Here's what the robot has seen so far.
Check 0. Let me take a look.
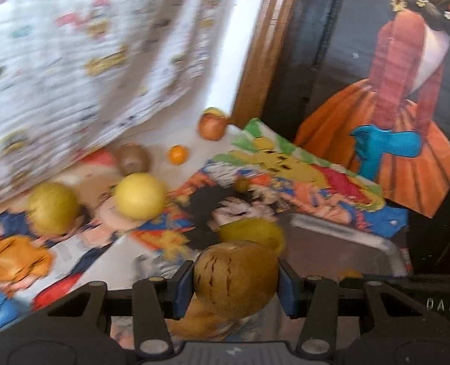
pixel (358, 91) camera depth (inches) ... 29.6
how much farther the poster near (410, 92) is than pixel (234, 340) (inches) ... 19.3
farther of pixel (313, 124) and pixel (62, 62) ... pixel (313, 124)
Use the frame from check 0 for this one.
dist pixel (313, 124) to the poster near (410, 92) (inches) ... 13.7
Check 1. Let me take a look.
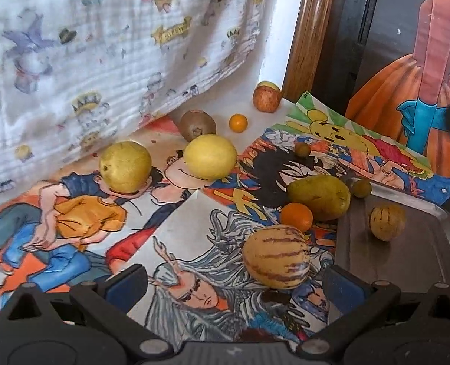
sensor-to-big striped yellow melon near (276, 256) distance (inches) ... 7.3
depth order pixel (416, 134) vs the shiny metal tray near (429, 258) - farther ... pixel (416, 134)
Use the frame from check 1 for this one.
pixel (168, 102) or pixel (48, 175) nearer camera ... pixel (48, 175)
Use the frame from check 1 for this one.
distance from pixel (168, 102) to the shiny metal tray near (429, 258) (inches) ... 16.1
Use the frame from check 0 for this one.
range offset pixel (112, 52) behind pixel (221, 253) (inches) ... 5.7
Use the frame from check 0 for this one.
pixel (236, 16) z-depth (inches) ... 23.3
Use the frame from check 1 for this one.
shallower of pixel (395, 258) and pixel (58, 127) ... pixel (58, 127)
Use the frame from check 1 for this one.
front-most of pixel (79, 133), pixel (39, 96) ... pixel (39, 96)
